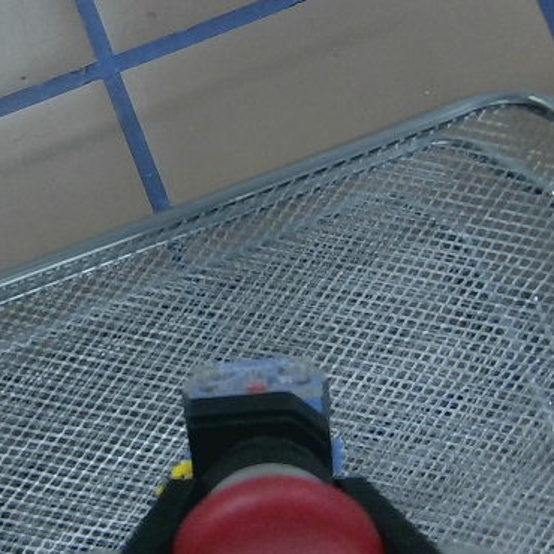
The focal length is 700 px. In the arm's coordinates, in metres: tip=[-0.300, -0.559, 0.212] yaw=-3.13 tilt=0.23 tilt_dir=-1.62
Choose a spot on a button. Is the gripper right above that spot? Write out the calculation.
Button: pixel (277, 544)
Spot straight below the gripper: (265, 514)
Error right in the image ≈ -0.001 m
Error up in the image ≈ 0.005 m (measured parallel to the ground, though from here the point appears below the landing spot)
Image right, in the arm's axes = (cos(yaw), sin(yaw)) = (cos(-3.13), sin(-3.13)) = (-1.000, -0.012)
Image up, in the arm's axes = (-sin(yaw), cos(yaw)) = (0.012, -1.000)
Move = error right × image right + error up × image up = -0.001 × (-1.000, -0.012) + 0.005 × (0.012, -1.000) = (0.001, -0.005) m
Goal = tip + move = (-0.300, -0.559) + (0.001, -0.005) = (-0.299, -0.564) m
Distance to move = √(0.001² + (-0.005)²) = 0.005 m
Lined up (within 0.02 m)? 0.005 < 0.02, so yes
